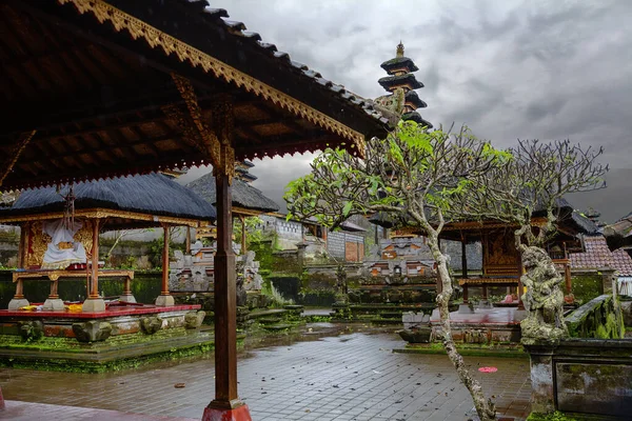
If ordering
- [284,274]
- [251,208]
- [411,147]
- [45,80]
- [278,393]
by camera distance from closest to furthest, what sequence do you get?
[45,80] < [411,147] < [278,393] < [251,208] < [284,274]

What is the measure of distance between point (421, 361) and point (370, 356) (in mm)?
1327

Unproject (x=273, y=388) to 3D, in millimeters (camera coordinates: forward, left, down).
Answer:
(8727, 654, 2736)

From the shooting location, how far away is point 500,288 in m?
26.1

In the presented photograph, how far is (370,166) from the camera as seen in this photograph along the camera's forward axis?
873 cm

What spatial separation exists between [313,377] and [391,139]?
4.65 m

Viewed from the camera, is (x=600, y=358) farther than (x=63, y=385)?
No

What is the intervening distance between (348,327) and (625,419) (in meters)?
13.1

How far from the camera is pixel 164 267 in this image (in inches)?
565

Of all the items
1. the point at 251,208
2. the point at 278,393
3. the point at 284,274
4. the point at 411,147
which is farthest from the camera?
the point at 284,274

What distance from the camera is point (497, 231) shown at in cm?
1391

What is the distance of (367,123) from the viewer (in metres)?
6.58

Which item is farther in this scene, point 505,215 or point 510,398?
point 505,215

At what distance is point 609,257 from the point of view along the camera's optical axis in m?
29.4

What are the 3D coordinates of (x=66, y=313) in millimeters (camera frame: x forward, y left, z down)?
(11617, 5082, 2095)

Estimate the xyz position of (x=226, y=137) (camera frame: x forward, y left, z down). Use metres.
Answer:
(5.85, 0.91, -0.75)

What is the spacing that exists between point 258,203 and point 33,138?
12214mm

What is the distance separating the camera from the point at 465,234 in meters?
14.9

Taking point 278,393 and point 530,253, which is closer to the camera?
point 530,253

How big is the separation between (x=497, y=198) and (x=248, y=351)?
668 cm

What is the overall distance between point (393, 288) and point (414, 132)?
14.0m

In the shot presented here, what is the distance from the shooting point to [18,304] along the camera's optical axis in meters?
13.1

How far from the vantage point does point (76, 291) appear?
20672 mm
